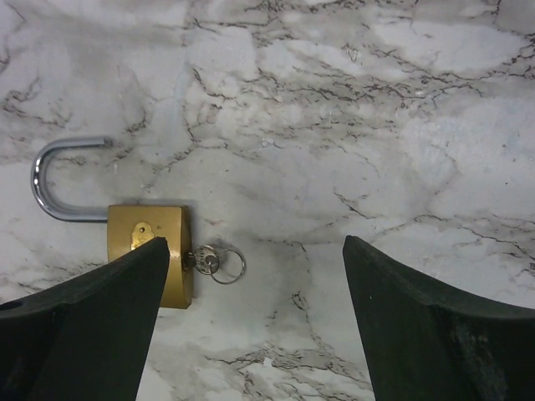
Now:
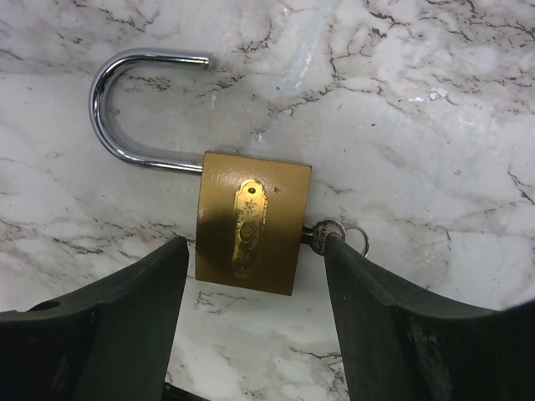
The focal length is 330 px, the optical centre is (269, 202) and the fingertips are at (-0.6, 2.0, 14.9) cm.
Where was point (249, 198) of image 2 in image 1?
[141, 235]
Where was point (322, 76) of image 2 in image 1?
[184, 141]
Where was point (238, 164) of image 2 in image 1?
[131, 212]
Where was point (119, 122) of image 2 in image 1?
[55, 191]
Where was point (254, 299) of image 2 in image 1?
[170, 317]
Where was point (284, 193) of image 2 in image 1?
[164, 229]
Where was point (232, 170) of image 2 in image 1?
[127, 216]
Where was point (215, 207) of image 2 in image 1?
[118, 245]
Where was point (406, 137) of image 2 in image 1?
[252, 176]
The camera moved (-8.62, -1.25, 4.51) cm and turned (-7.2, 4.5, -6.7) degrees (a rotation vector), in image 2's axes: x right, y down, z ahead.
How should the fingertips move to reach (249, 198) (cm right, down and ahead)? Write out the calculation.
Same point in image 1: (141, 235)
Lens distortion: small
With the camera's turn undone = (141, 235) rotated by (7.2, -4.5, 6.7) degrees = (110, 177)
Disparity in x = 110 - 249 = -139 px
Pixels from centre = 110 - 269 = -159 px
Depth = (focal length × move right - pixels from centre × move ahead) / disparity = (330 × (-8.62) - (-159) × 4.51) / (-139) = (-2844.6 - (-717.09)) / (-139) = -2127.51 / (-139) = 15.3 cm
Right of the camera = (x - centre x) × depth / focal length = (249 - 269) × 15.3 / 330 = -0.9 cm
Down from the camera = (y - centre y) × depth / focal length = (198 - 202) × 15.3 / 330 = -0.2 cm
Offset = (right, down, depth) - fingertips = (-0.9, -0.2, 15.3) - (-0.6, 2.0, 14.9) = (-0.3, -2.2, 0.4) cm
Between the fingers? no
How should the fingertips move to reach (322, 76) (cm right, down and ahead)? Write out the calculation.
Same point in image 1: (184, 141)
Lens distortion: small
With the camera's turn undone = (184, 141) rotated by (7.2, -4.5, 6.7) degrees = (163, 83)
Disparity in x = 163 - 322 = -159 px
Pixels from centre = 163 - 269 = -106 px
Depth = (focal length × move right - pixels from centre × move ahead) / disparity = (330 × (-8.62) - (-106) × 4.51) / (-159) = (-2844.6 - (-478.06)) / (-159) = -2366.54 / (-159) = 14.9 cm
Right of the camera = (x - centre x) × depth / focal length = (322 - 269) × 14.9 / 330 = 2.4 cm
Down from the camera = (y - centre y) × depth / focal length = (76 - 202) × 14.9 / 330 = -5.7 cm
Offset = (right, down, depth) - fingertips = (2.4, -5.7, 14.9) - (-0.6, 2.0, 14.9) = (3.0, -7.7, 0.0) cm
Between the fingers? no
